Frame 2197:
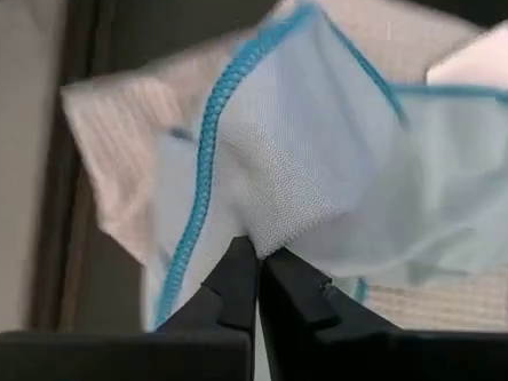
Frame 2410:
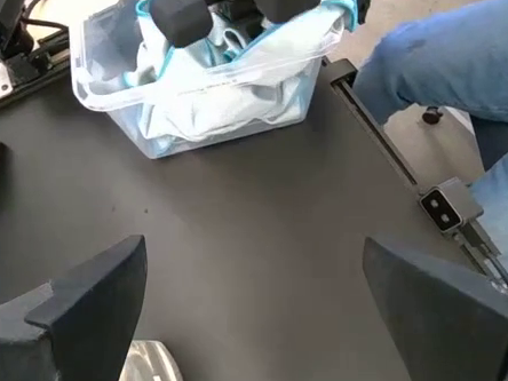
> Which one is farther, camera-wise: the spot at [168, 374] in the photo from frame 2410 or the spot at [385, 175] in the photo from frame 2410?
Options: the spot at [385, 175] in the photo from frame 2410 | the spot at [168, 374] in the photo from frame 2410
the spot at [385, 175] in the photo from frame 2410
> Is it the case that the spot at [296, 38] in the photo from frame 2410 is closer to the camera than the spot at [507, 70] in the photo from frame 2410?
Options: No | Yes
Yes
